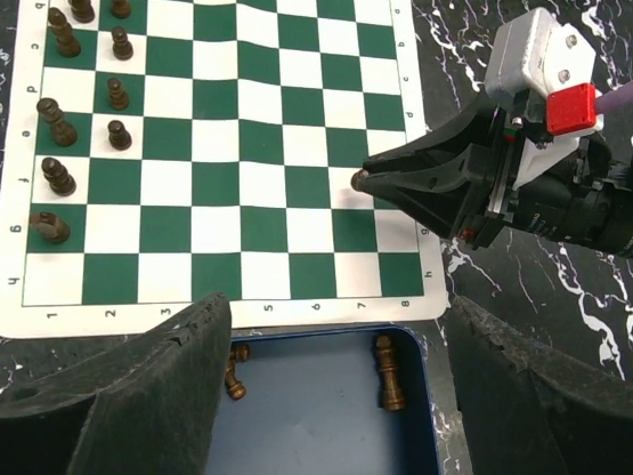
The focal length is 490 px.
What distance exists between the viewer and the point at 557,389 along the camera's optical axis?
0.245 ft

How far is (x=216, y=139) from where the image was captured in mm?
403

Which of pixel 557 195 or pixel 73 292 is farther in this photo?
pixel 73 292

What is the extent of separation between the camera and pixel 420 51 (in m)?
0.471

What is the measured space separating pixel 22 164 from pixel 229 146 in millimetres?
149

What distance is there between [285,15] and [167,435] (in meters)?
0.425

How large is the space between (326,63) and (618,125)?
1.034 feet

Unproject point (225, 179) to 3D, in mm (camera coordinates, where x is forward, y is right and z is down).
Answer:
(395, -71, -45)

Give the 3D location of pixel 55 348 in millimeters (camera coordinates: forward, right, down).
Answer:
(342, -177, 76)

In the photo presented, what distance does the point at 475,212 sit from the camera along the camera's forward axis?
0.296 meters

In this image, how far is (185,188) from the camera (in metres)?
0.388

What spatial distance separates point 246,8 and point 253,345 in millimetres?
292

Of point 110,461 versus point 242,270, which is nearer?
point 110,461

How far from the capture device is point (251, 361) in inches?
14.27

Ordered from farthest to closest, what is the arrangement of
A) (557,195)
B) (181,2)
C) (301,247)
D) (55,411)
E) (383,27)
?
(383,27), (181,2), (301,247), (557,195), (55,411)

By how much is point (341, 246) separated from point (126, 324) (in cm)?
17.1

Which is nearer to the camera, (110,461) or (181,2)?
(110,461)

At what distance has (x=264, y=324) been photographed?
37.1 cm

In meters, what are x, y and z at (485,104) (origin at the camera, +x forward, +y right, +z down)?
(0.279, 0.097, -0.076)

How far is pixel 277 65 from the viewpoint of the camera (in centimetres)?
43.3

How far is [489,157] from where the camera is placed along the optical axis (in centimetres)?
26.7

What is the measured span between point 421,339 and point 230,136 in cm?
22.6

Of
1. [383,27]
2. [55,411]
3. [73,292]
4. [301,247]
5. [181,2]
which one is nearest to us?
[55,411]
